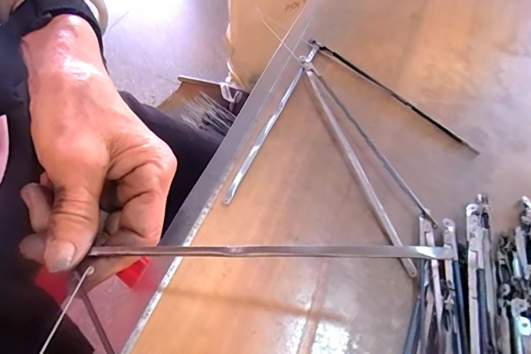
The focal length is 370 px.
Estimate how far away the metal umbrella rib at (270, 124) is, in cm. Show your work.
Edge pixels: (315, 45), (224, 203)
True size ≈ 14.3 cm
Size in pixels = sqrt((315 - 224)^2 + (203 - 45)^2) = 182 px
Distance from the camera = focal length * true size / size in pixels = 370 * 14.3 / 182 = 29.1 cm
